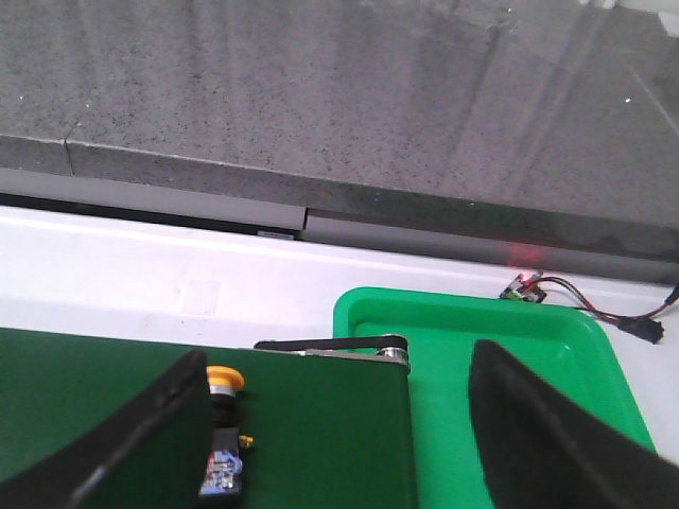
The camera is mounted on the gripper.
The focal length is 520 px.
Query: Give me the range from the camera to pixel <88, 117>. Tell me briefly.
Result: Close to 0.493 m.
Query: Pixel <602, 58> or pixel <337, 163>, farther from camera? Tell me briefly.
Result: Pixel <602, 58>, it's more distant.
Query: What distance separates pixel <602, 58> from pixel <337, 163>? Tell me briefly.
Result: Roughly 0.540 m in a straight line.
